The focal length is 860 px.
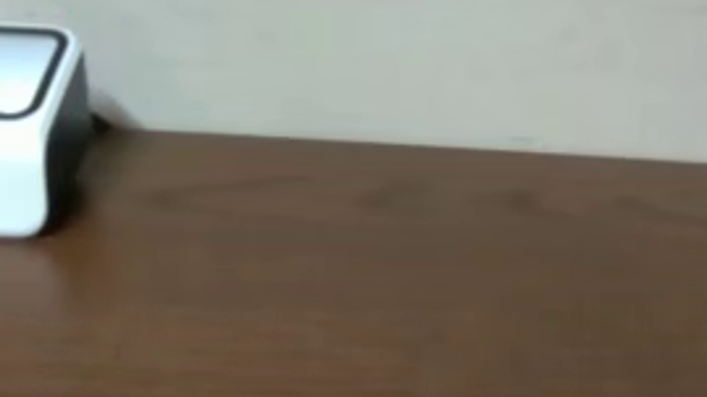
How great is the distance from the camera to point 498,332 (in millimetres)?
411

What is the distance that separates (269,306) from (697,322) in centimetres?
21.6

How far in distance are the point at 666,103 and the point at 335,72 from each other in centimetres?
22.8

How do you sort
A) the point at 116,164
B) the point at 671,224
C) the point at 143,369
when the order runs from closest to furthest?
the point at 143,369, the point at 671,224, the point at 116,164

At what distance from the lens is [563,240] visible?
49.5 centimetres

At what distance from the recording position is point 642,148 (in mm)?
605

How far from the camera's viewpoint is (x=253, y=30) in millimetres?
583

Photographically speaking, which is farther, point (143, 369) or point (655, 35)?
point (655, 35)

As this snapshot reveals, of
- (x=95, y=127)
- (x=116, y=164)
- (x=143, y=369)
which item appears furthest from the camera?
(x=95, y=127)

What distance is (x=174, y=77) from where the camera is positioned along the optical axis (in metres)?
0.600

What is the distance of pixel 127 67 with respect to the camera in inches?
23.58

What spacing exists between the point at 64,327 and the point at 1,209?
0.096m

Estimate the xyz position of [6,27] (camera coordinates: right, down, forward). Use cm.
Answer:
(-20.6, -10.1, 51.7)

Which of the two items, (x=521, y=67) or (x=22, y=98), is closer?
(x=22, y=98)

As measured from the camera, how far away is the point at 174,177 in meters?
0.551

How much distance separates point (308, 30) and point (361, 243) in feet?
0.564

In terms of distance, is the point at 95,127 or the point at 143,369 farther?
the point at 95,127

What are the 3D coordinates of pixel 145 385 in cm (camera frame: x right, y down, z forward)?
(-9.0, 8.2, 36.8)

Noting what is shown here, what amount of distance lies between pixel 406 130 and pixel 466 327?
8.81 inches

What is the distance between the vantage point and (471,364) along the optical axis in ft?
1.275

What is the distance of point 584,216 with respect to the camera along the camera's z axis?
1.718 feet

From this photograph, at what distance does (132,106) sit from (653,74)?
0.360m

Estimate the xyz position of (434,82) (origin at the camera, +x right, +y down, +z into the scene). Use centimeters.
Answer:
(5.6, -7.8, 59.2)
